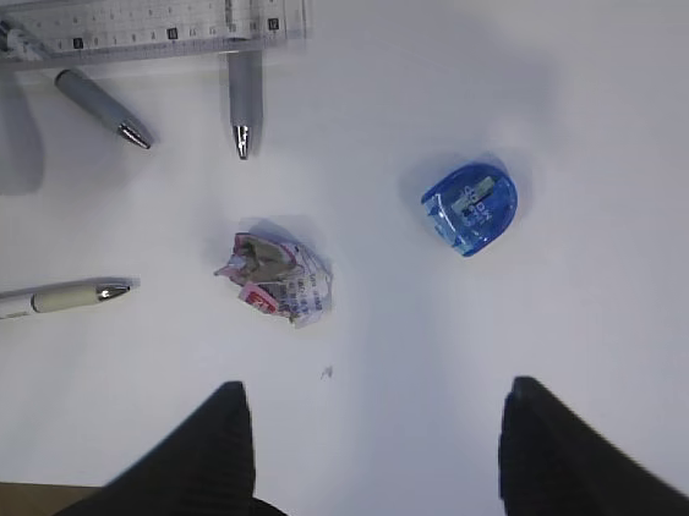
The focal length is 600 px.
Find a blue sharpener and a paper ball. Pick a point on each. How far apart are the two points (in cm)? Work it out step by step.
Blue sharpener: at (472, 206), depth ≈ 27.0 cm
Paper ball: at (275, 276), depth ≈ 29.0 cm
Difference in the image plane ≈ 9.8 cm
Depth difference = 29.0 - 27.0 = 2.0 cm
Total distance = √(difference in the image plane² + depth difference²) = √(9.8² + 2.0²) = 10.0 cm
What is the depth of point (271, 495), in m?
0.336
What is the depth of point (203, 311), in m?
0.323
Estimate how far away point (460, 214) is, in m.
0.272
